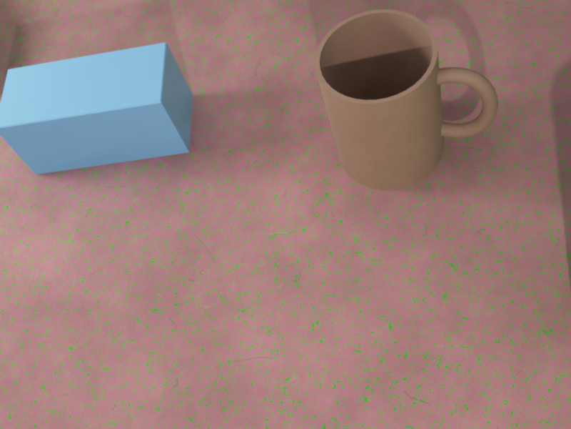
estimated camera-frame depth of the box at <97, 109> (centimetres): 55.7
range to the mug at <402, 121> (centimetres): 47.9
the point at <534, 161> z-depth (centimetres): 53.1
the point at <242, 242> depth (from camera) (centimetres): 54.9
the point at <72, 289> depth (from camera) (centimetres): 56.0
